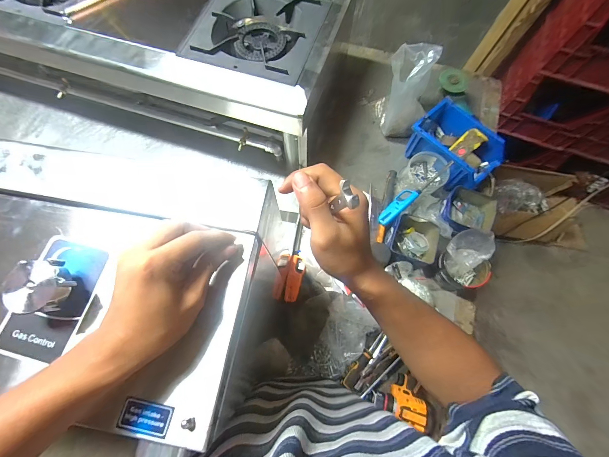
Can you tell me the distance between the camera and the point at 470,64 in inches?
61.26

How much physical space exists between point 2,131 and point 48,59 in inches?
19.09

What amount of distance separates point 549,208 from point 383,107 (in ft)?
4.93

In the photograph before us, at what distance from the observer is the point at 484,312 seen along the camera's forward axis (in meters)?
1.34

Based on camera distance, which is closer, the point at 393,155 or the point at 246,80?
the point at 246,80

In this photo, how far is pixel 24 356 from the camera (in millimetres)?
257

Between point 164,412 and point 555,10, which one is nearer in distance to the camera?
point 164,412

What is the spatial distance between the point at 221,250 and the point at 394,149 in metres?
0.81

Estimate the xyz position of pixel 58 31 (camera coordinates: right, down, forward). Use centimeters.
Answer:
(-61.6, -49.3, 66.1)

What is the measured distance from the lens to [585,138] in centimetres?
141.3

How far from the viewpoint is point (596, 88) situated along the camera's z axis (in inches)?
43.19

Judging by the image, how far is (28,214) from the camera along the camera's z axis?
30.1 cm

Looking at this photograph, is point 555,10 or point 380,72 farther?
point 555,10

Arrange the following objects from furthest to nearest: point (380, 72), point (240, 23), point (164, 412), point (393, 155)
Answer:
point (380, 72)
point (393, 155)
point (240, 23)
point (164, 412)

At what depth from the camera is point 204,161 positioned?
0.87 metres

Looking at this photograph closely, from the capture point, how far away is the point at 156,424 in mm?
235

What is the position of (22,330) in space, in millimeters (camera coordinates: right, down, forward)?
(-280, 101, 262)

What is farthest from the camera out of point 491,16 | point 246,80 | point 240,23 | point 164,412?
point 491,16

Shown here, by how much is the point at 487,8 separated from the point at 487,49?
7.55 inches

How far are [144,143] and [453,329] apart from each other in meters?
1.02

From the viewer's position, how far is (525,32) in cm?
131.0

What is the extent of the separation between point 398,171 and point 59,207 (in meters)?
0.83

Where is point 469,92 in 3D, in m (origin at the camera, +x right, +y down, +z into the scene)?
(0.641, -0.529, 1.025)
